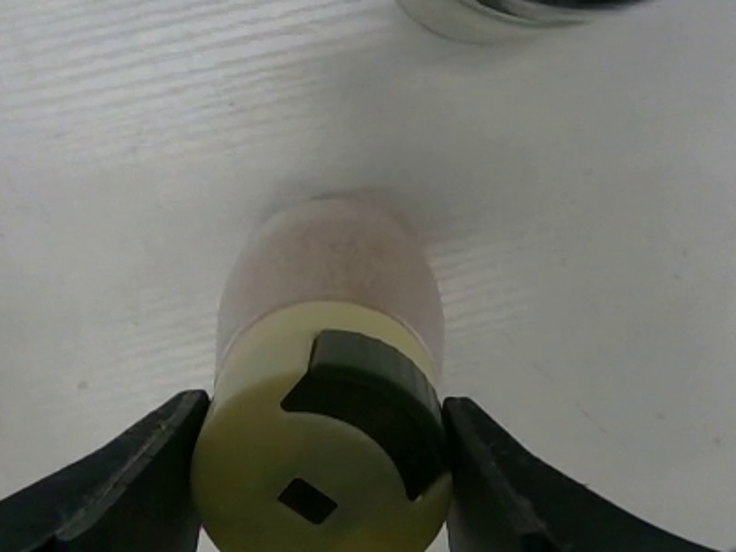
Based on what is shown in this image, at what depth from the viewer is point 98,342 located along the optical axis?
0.25 metres

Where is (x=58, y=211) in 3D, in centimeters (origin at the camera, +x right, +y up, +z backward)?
(-10.2, 2.1, -23.6)

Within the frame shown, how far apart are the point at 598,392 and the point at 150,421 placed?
18.1 centimetres

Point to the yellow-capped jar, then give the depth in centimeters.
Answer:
[327, 510], 11.5 centimeters

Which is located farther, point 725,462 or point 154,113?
point 725,462

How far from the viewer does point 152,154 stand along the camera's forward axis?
0.23m

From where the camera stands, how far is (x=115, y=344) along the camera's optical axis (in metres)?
0.25

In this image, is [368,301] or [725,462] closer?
[368,301]

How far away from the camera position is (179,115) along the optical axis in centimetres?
22.9

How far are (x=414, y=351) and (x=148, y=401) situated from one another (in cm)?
15.0

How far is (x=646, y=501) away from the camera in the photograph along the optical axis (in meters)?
0.27

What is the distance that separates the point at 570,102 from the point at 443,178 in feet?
0.15

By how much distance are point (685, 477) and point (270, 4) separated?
0.22m

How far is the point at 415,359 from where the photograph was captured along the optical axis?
0.13m

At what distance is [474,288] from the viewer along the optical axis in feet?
0.81

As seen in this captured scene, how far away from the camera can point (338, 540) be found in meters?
0.12

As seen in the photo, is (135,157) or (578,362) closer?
(135,157)

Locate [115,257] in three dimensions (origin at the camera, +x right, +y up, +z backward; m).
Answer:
(-0.085, 0.006, -0.240)
